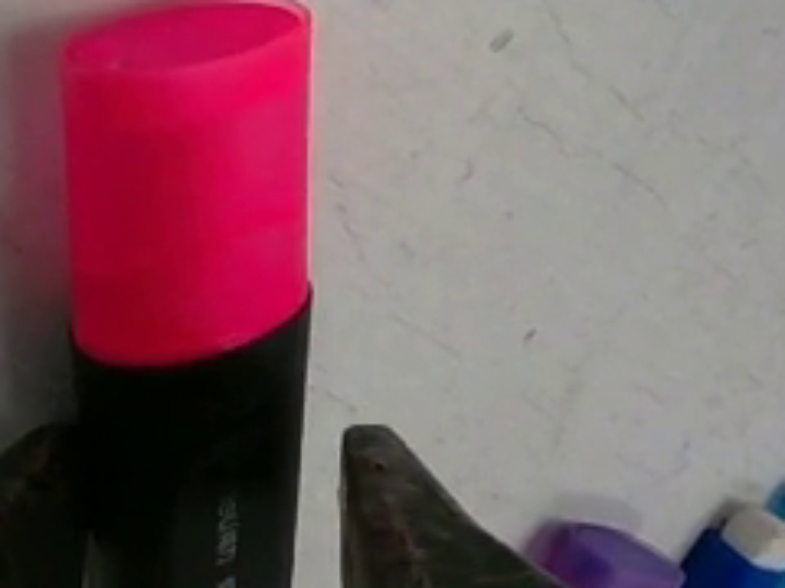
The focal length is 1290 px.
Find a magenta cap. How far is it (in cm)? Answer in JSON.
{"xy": [191, 89], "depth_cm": 11.3}
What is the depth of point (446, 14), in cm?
14.6
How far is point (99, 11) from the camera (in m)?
0.125
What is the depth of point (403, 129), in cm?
15.1
